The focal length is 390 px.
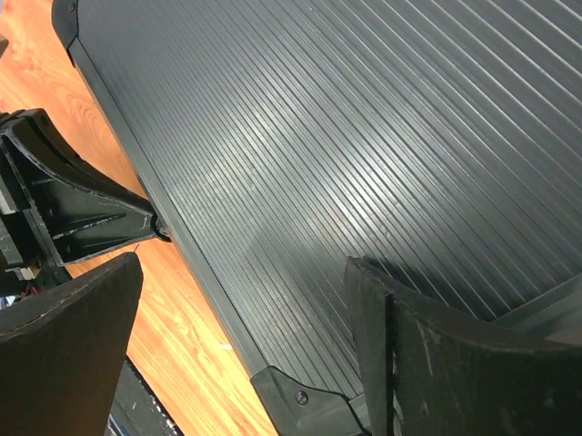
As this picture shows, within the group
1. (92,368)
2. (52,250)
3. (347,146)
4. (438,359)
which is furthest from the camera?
(52,250)

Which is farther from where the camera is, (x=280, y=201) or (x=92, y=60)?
(x=92, y=60)

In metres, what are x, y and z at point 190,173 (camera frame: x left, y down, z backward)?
(0.051, -0.022, -0.193)

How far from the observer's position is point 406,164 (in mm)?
144

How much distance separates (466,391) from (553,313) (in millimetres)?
77

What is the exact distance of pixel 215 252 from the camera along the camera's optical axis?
7.27 inches

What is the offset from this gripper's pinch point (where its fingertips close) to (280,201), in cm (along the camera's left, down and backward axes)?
(-1.4, -2.4, -2.1)

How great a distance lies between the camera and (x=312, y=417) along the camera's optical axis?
15.8 cm

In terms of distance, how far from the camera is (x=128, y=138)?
20.9 cm

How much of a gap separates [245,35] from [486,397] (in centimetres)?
17.0

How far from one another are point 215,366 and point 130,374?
116mm

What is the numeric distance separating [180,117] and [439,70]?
0.12 m

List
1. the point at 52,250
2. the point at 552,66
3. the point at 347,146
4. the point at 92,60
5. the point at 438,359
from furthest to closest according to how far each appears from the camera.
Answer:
the point at 52,250, the point at 92,60, the point at 347,146, the point at 552,66, the point at 438,359

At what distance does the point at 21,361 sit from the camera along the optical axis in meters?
0.07

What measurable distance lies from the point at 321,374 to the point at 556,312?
83 millimetres

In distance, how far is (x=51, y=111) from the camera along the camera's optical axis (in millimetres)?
439

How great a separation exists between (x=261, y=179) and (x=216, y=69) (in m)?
0.06

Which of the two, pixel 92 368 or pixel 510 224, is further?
pixel 510 224

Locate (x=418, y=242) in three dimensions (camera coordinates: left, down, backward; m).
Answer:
(-0.045, 0.009, -0.142)

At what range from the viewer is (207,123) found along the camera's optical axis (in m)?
0.19

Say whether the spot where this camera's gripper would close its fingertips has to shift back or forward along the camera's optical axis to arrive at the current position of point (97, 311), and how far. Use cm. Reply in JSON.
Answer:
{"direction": "back", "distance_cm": 4.3}

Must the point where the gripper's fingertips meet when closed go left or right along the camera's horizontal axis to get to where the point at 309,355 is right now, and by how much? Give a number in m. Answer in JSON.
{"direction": "right", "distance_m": 0.026}

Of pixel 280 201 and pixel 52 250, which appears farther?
pixel 52 250

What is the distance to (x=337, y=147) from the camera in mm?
157

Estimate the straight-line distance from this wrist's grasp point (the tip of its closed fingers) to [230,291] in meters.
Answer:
0.04

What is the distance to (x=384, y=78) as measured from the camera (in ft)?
0.49

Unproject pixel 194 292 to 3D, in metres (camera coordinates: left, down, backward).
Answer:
(0.083, 0.063, -0.329)
